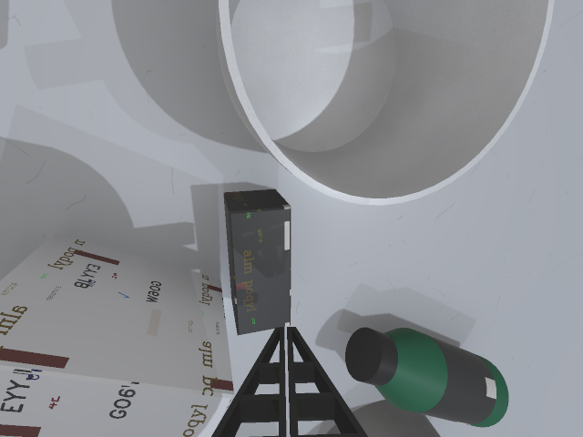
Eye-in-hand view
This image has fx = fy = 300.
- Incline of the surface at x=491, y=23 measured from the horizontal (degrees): 88
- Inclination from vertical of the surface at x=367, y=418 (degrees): 0
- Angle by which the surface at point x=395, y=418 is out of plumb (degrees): 0
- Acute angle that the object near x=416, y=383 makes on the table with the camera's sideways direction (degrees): 31
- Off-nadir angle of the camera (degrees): 25
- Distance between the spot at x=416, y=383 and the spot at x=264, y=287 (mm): 109
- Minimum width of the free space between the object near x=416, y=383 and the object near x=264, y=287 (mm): 58
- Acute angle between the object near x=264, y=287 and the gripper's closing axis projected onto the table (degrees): 90
